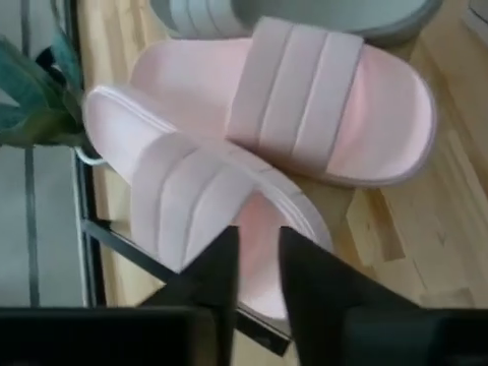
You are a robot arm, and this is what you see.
To keep a tool well away from the ribbed pink strap near (291, 96), on which side of the potted plant near (41, 122) should it wait, right or left in the image?

Left.

Should I advise someone starting from the potted plant near (41, 122) to search to the right in the image for the ribbed pink strap near (291, 96)?

Yes.

